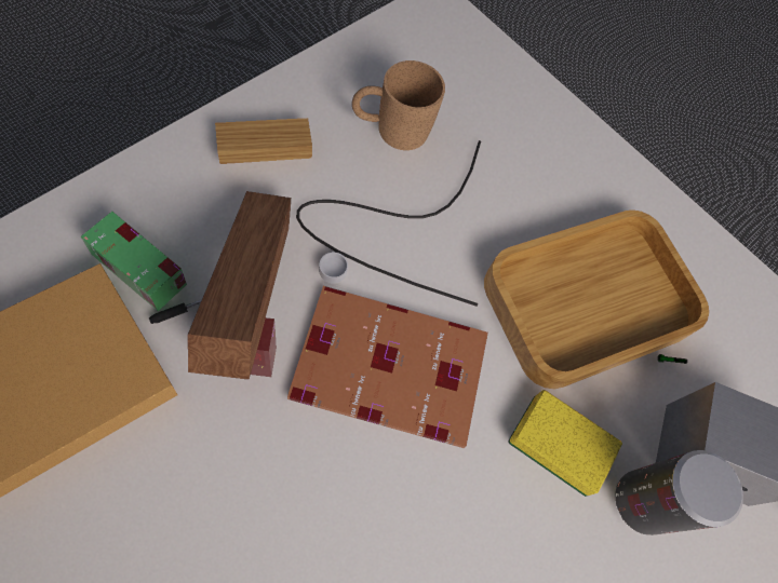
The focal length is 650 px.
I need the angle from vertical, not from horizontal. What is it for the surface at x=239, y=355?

30 deg

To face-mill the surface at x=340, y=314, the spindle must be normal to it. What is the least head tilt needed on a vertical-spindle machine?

0 deg

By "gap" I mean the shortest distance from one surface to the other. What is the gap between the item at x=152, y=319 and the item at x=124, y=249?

0.004 metres

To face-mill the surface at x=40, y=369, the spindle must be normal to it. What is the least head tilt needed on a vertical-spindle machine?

0 deg

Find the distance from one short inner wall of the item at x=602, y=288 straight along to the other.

0.215 metres

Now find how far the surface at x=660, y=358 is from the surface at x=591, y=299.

0.102 metres

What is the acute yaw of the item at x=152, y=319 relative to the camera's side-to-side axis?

27 deg

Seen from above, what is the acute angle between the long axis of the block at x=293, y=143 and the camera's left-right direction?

10 deg

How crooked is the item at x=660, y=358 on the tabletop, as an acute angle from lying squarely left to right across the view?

4 deg

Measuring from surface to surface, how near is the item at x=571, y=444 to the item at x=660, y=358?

0.122 metres

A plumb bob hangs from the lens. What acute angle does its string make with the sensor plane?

65 deg

